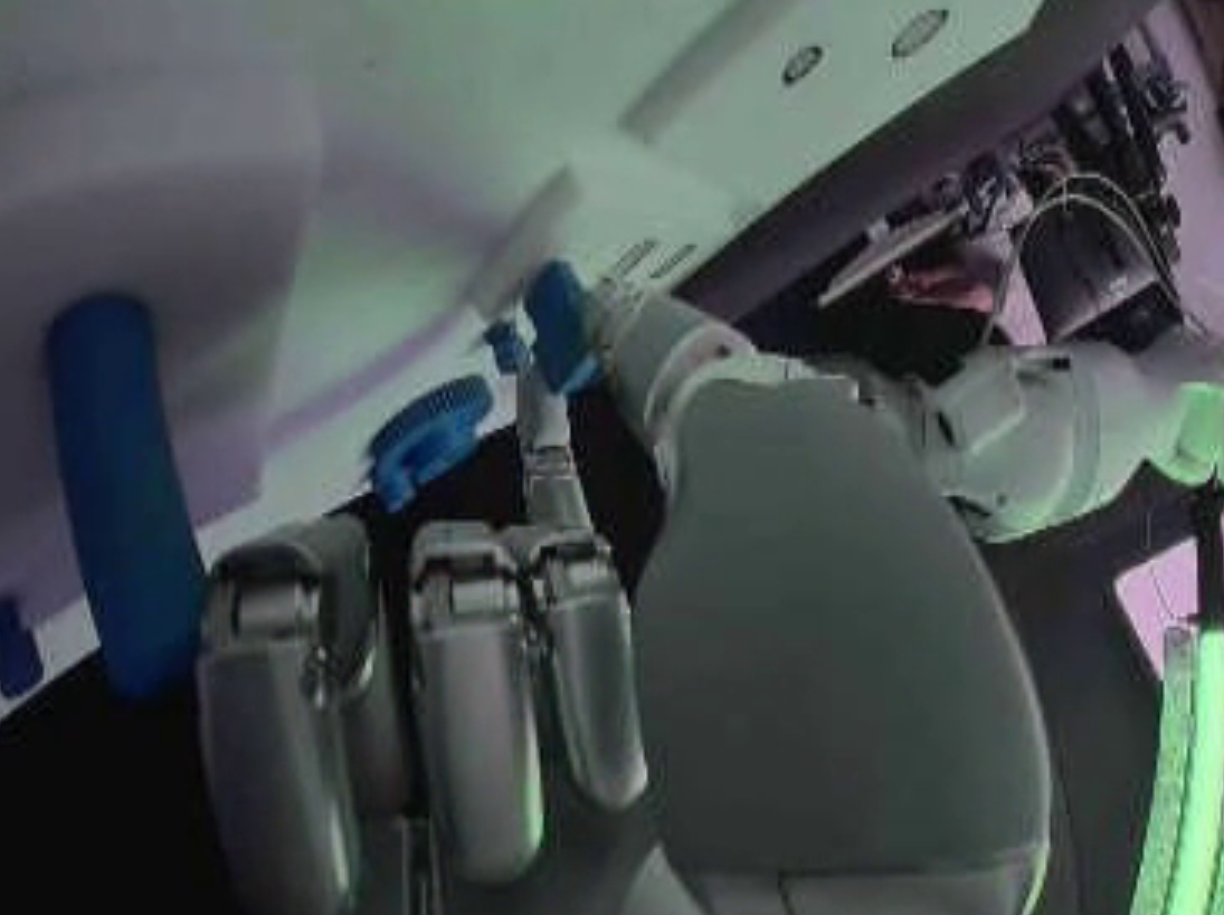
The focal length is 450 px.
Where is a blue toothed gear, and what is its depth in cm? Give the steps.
Position in the image: (434, 430)
Endpoints: (374, 482), (488, 388)
Apparent size = √((488 - 374)² + (482 - 388)²) = 148 px
True size ≈ 6.4 cm
Distance = focal length × true size / apparent size = 450 × 6.4 / 148 = 19.5 cm
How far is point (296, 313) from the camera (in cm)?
8.0
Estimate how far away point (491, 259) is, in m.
0.122
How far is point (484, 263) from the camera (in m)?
0.121
